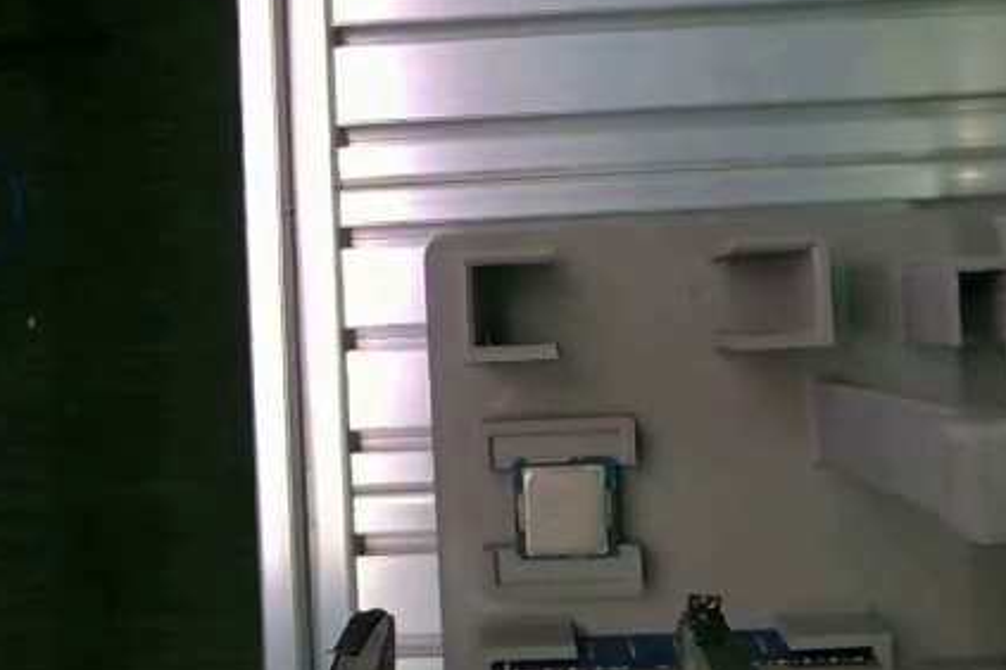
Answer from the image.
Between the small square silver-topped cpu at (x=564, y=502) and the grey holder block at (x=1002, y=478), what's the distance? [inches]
Approx. 6.3 inches.
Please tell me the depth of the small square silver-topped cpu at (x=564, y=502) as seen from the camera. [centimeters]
Approx. 34.1 centimeters.
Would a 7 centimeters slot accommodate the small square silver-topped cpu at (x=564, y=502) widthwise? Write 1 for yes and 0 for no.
1
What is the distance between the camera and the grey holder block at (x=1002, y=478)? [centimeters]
Approx. 21.3 centimeters.
